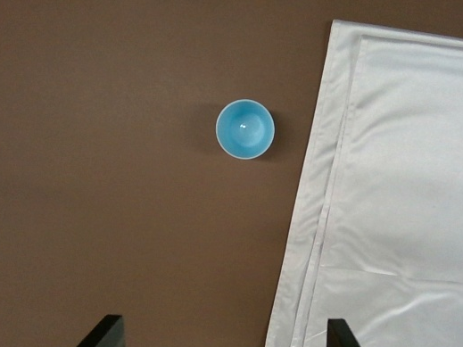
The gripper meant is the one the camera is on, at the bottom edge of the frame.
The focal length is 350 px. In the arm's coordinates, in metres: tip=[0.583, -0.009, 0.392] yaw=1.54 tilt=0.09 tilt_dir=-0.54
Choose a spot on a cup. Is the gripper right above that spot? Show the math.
Cup: at (245, 128)
Where the gripper would land: (252, 201)
Error right in the picture ≈ -0.008 m
Error up in the picture ≈ 0.113 m
Picture right, in the arm's axes = (cos(yaw), sin(yaw)) = (cos(1.54), sin(1.54)) = (0.031, 1.000)
Picture up, in the arm's axes = (-sin(yaw), cos(yaw)) = (-1.000, 0.031)
Move = error right * picture right + error up * picture up = -0.008 * (0.031, 1.000) + 0.113 * (-1.000, 0.031) = (-0.113, -0.004) m
Target = tip + move = (0.583, -0.009) + (-0.113, -0.004) = (0.470, -0.013) m
Distance to move = sqrt((-0.113)^2 + (-0.004)^2) = 0.113 m
Lined up (within 0.02 m)? 0.113 >= 0.02, so no
